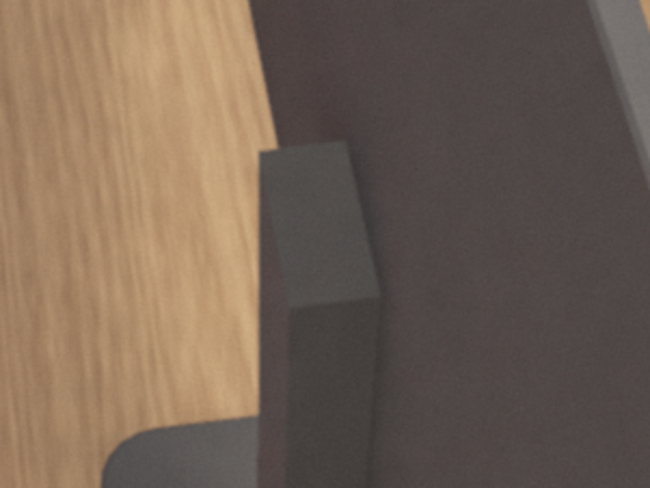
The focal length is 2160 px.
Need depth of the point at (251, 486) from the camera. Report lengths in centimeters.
85.7
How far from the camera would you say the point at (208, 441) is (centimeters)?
86.9
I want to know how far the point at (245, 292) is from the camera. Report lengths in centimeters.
92.6
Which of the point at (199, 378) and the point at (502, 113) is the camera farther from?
point at (199, 378)
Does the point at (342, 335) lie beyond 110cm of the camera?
No.
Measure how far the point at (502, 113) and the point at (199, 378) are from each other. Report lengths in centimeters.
50.3
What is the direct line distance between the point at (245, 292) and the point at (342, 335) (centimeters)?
33.4
